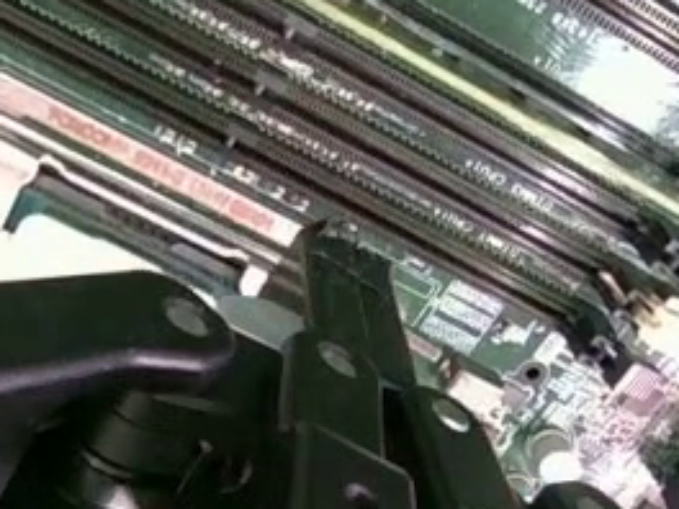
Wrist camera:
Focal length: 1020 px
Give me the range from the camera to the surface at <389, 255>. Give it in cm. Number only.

18.6

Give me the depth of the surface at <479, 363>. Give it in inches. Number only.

7.7

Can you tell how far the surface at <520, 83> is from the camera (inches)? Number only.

6.8

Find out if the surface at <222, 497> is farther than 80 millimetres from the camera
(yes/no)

yes

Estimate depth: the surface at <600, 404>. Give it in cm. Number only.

20.1

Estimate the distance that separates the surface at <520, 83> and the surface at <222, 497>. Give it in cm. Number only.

9.5

